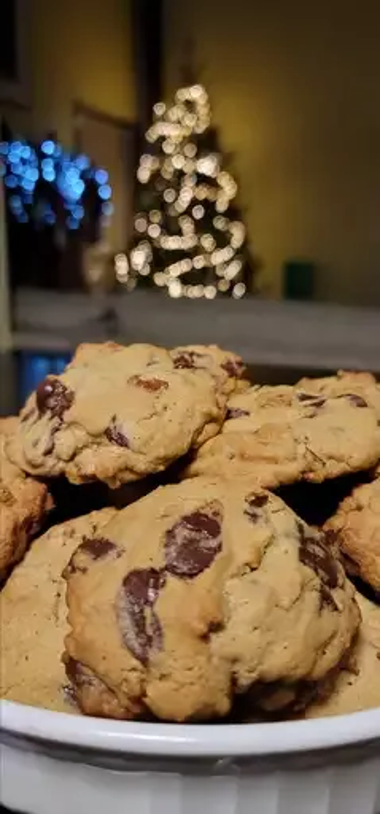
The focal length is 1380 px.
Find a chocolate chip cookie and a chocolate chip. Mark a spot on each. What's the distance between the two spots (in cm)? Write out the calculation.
Chocolate chip cookie: pixel (204, 606), depth ~ 34.6 cm
Chocolate chip: pixel (140, 612), depth ~ 35.0 cm
Offset across the image ~ 1.6 cm
Depth offset = 35.0 - 34.6 = 0.4 cm
Distance = sqrt(offset across the image**2 + depth offset**2) = sqrt(1.6**2 + 0.4**2) = 1.6 cm
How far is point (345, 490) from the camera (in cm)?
41.0
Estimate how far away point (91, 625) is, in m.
0.354
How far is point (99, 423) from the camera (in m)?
0.410
